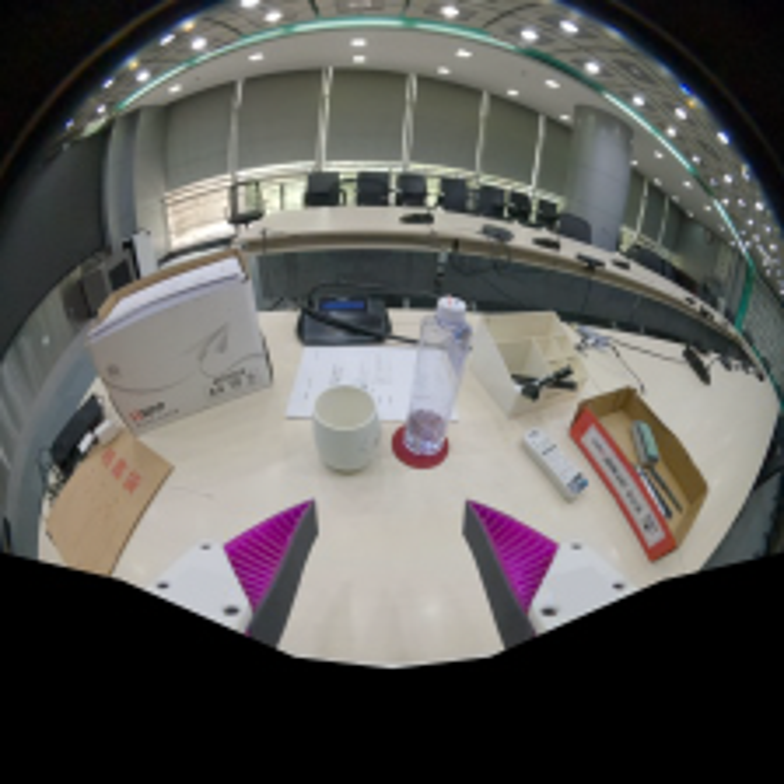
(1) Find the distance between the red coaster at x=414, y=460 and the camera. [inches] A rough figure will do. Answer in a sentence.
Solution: The red coaster at x=414, y=460 lies at roughly 18 in from the camera.
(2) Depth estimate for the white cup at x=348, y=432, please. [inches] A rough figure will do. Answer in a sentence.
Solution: The white cup at x=348, y=432 has a depth from the camera of 14 in.
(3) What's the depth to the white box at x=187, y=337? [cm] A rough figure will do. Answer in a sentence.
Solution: The estimated depth of the white box at x=187, y=337 from the camera is 39 cm.
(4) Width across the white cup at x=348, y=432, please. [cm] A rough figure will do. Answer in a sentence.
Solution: To grasp the white cup at x=348, y=432, the gripper must open about 8 cm.
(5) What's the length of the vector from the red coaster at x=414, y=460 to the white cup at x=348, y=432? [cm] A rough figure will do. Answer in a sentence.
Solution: The estimated distance from the white cup at x=348, y=432 to the red coaster at x=414, y=460 is 14 cm.
